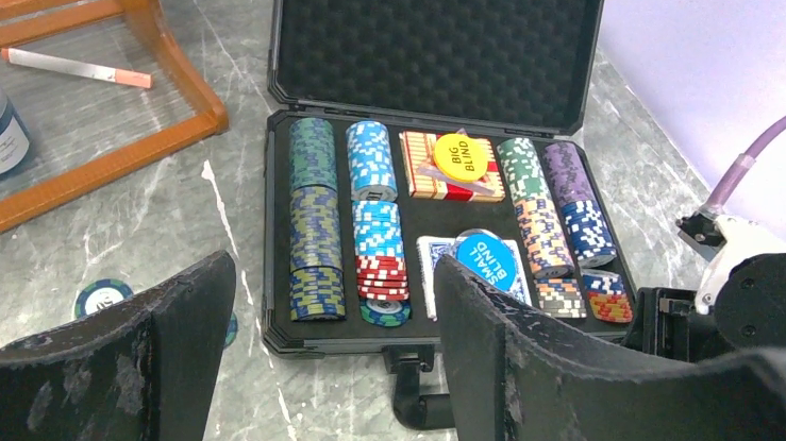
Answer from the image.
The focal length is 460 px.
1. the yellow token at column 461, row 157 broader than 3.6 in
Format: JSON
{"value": false}
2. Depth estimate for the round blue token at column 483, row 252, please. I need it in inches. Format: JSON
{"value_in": 14.3}
